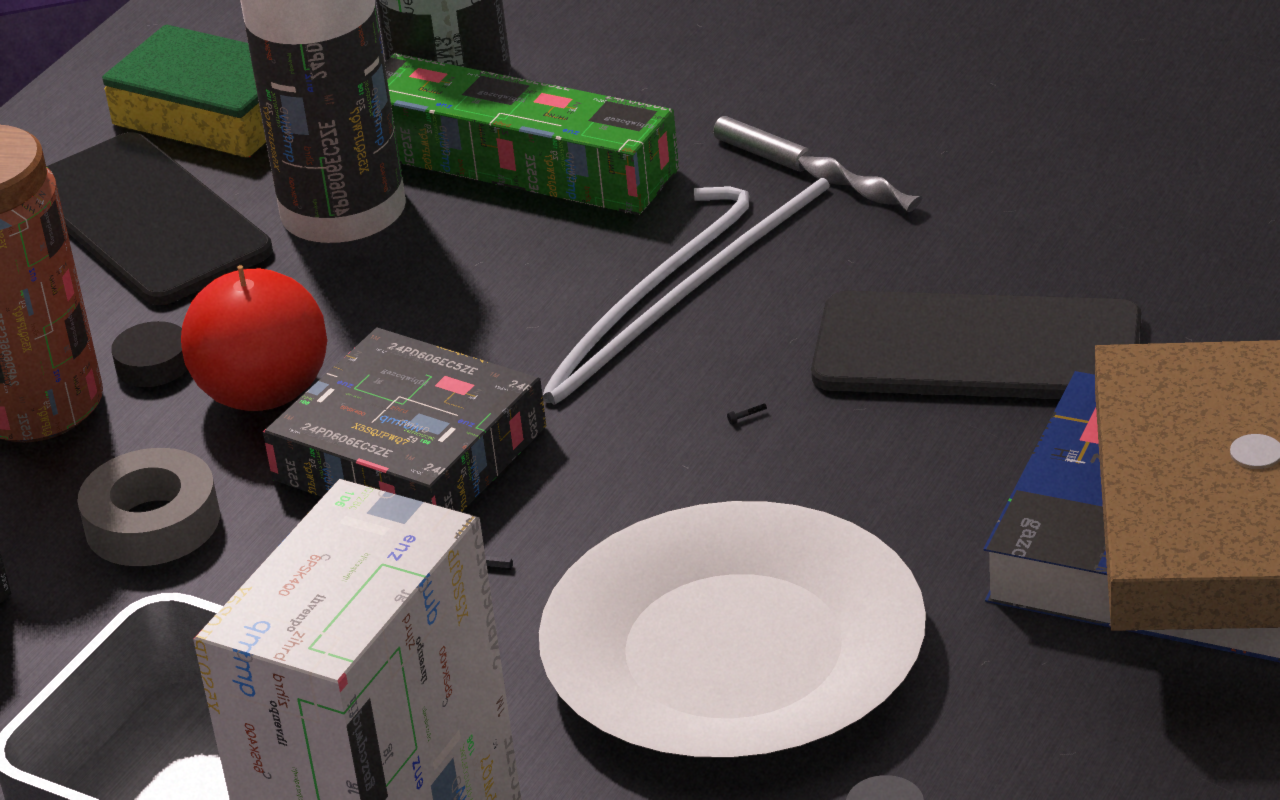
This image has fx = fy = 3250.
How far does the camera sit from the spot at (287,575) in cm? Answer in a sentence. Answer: The distance from the camera to the spot at (287,575) is 115 cm.
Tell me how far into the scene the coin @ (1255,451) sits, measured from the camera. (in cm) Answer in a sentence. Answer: In camera coordinates, the coin @ (1255,451) has a depth of 134 cm.
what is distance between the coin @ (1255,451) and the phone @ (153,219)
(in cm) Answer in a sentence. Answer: The coin @ (1255,451) and the phone @ (153,219) sit about 60 cm from each other.
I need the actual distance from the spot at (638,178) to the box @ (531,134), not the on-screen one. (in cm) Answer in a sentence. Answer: distance from the spot at (638,178) to the box @ (531,134) is roughly 6 cm
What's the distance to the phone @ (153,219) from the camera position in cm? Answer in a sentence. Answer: By my estimate, the phone @ (153,219) is 165 cm from the camera.
